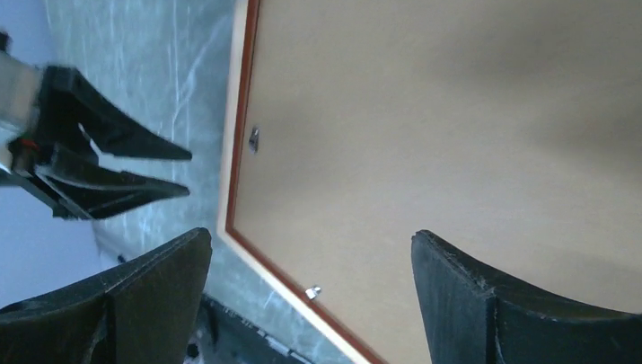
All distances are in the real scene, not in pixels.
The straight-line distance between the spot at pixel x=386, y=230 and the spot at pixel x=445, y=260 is 16.1 centimeters.
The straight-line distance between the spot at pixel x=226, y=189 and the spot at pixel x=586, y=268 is 28.4 centimeters.
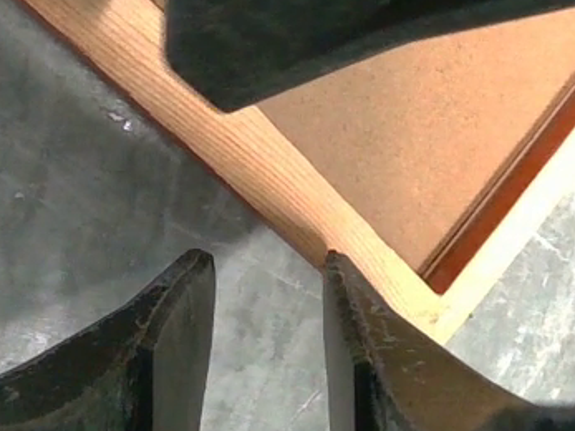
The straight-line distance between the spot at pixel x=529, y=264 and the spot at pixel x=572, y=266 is 2.3 centimeters.
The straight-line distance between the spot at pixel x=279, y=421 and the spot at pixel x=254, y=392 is 1.4 centimeters.
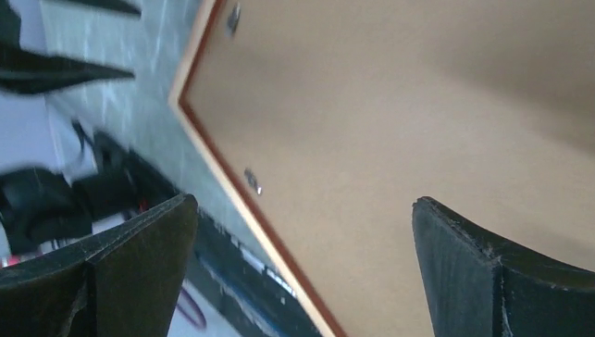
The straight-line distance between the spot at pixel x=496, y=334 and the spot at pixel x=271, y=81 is 24.2 centimeters.
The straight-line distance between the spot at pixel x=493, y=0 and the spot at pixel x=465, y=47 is 2.4 centimeters.
